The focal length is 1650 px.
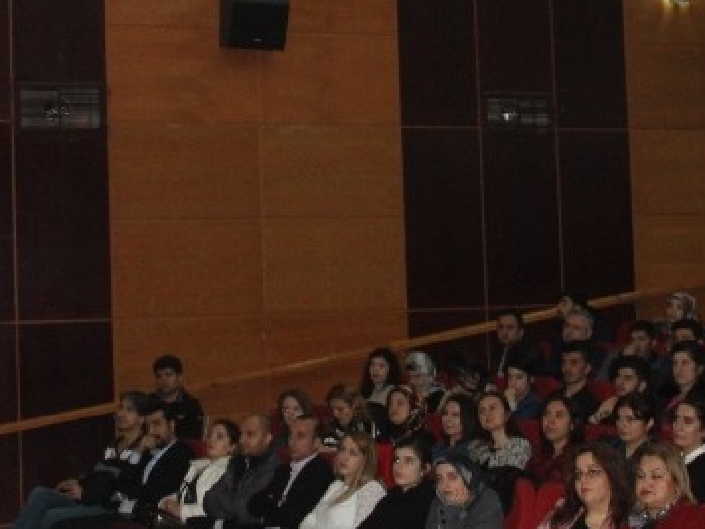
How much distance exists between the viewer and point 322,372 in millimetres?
10903

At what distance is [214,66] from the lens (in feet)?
35.3

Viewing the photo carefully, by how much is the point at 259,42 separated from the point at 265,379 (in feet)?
7.23

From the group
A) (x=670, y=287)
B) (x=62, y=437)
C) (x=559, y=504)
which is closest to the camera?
(x=559, y=504)

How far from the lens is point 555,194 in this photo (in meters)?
11.8

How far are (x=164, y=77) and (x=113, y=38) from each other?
0.42 m

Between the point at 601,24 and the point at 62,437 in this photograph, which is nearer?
the point at 62,437

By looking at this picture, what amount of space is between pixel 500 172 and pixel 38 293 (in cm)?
341

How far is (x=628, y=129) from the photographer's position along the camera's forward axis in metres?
12.1

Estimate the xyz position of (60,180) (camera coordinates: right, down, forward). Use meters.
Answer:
(-1.84, -0.53, 10.27)

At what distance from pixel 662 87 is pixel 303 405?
5318 millimetres

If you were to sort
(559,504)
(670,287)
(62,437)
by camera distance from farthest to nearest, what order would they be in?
(670,287) > (62,437) > (559,504)

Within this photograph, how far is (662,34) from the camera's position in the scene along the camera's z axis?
12.2 meters

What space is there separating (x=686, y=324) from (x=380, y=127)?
2844 millimetres

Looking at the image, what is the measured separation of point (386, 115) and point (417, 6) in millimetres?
803

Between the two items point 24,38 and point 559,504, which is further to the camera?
point 24,38

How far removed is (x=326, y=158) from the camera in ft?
36.3

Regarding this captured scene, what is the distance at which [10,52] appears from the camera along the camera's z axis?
10.2 meters

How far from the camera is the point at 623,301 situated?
1175cm

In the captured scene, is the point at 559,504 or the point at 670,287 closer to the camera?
the point at 559,504

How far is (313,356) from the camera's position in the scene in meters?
11.0

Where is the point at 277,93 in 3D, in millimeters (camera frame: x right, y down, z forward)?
(-500, -1135, 10919)

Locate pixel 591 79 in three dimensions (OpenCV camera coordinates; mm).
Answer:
(1707, -1328, 11974)
